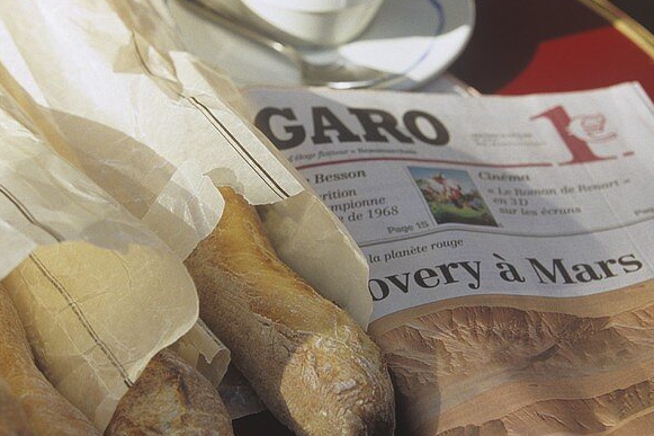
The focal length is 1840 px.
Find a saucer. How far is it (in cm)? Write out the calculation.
Position in the image: (382, 46)
Edges: (169, 7), (466, 42)
Span in the image = √((466 - 169)² + (42 - 7)²) = 299 px
Real span ≈ 16.8 cm
Depth = focal length · real span / span in the image = 1840 · 16.8 / 299 = 103.4 cm
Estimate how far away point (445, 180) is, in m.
0.909
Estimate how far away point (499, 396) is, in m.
0.798
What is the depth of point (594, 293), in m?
0.860
